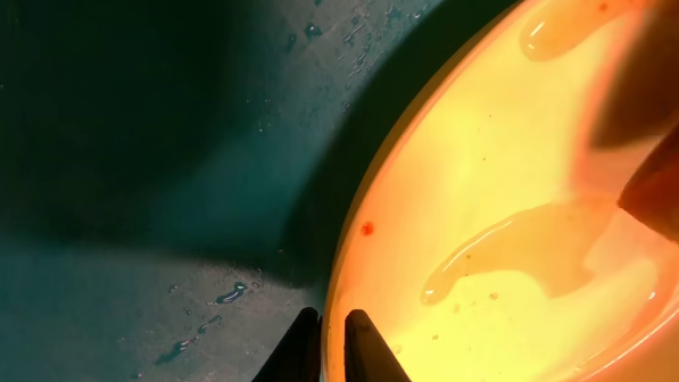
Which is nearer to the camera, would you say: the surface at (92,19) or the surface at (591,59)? the surface at (92,19)
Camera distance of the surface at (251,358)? 11.1 centimeters
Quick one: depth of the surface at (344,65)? 8.2 centimeters
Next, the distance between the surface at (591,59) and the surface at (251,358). 12.6 centimeters
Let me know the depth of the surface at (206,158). 8.2 centimeters
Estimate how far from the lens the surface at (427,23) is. 8.2 centimeters
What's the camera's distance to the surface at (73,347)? 9.3 centimeters
